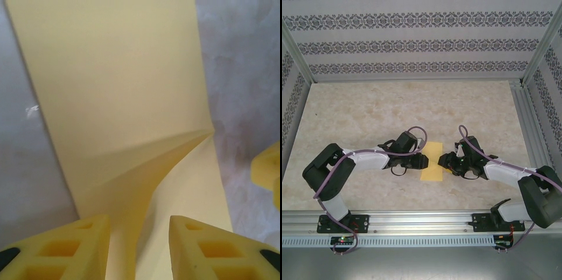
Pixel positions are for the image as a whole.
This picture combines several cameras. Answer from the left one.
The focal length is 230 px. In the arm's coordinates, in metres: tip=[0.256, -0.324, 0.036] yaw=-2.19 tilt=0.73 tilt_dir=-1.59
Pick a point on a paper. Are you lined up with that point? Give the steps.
Paper: at (119, 87)
Going straight down, the gripper lands at: (112, 209)
Offset right in the image ≈ 0.003 m
Offset up in the image ≈ 0.058 m
Image right, in the arm's axes = (cos(yaw), sin(yaw)) = (cos(-2.19), sin(-2.19)) = (-0.580, -0.814)
Image up, in the arm's axes = (-sin(yaw), cos(yaw)) = (0.814, -0.580)
Move = offset right * image right + offset up * image up = 0.003 * (-0.580, -0.814) + 0.058 * (0.814, -0.580) = (0.045, -0.036) m
New position = tip + move = (0.256, -0.324) + (0.045, -0.036) = (0.301, -0.360) m
Distance to move = sqrt(0.045^2 + (-0.036)^2) = 0.058 m
Lined up (within 0.02 m)? 0.058 >= 0.02, so no
